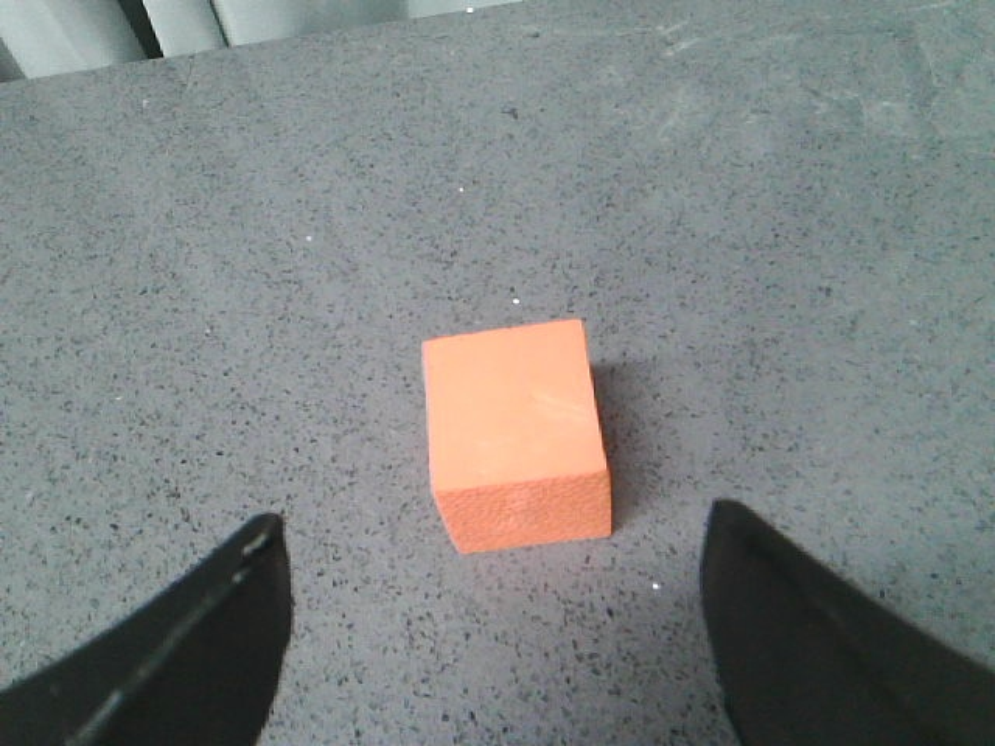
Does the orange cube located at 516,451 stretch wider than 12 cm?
No.
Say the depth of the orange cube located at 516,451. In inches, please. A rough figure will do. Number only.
10
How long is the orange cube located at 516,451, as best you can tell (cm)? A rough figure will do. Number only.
8
